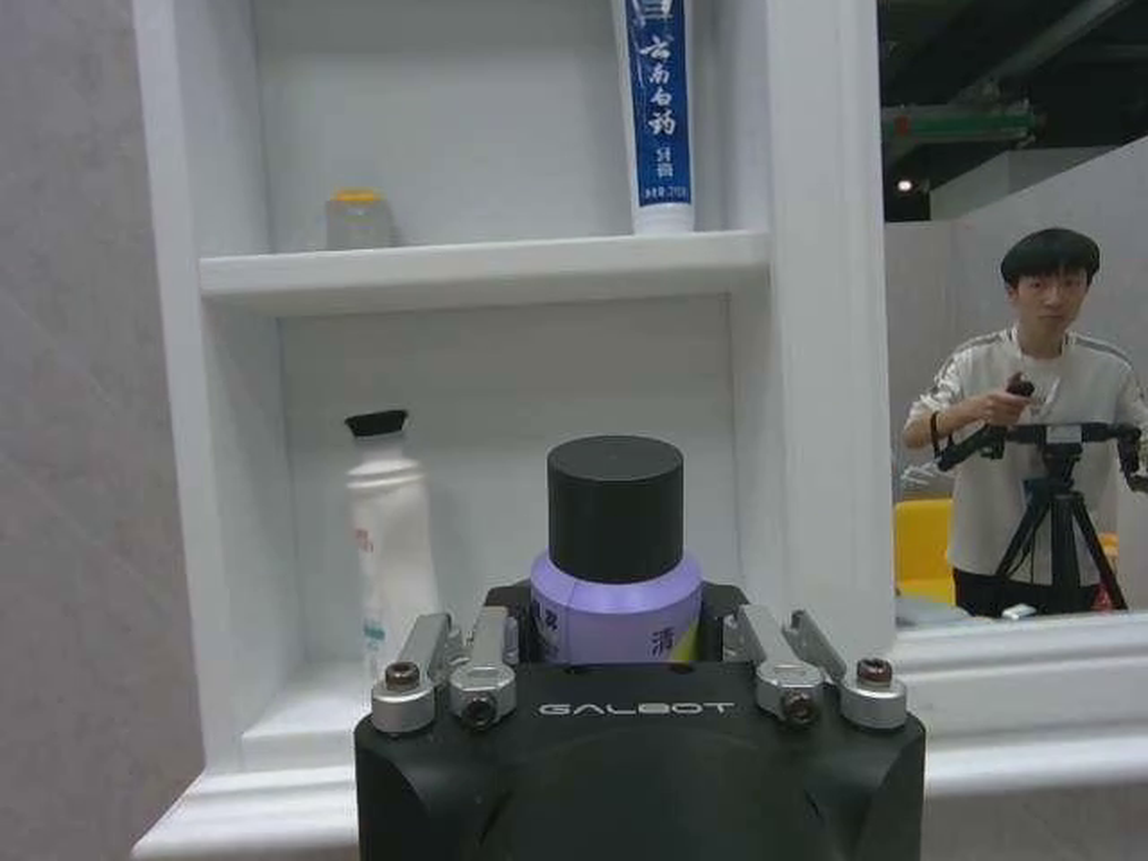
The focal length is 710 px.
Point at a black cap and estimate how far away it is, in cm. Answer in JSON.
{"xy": [368, 426], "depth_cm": 34.8}
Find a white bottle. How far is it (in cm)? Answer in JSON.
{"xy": [388, 488], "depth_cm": 34.6}
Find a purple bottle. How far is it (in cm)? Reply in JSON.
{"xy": [616, 587], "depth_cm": 17.4}
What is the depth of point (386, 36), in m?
0.406
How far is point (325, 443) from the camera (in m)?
0.419
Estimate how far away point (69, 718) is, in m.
0.425
